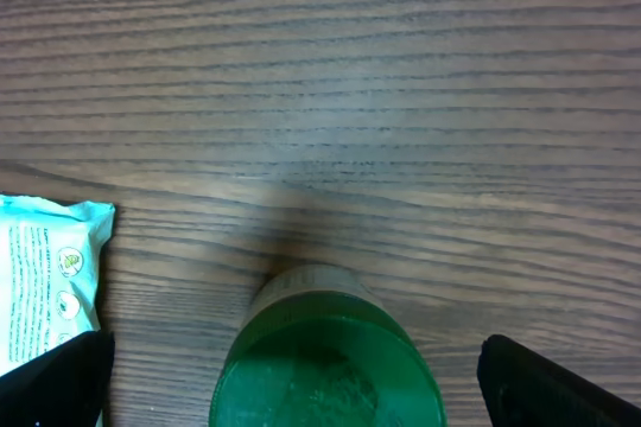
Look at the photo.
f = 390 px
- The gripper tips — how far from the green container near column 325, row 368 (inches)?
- 0.3 in
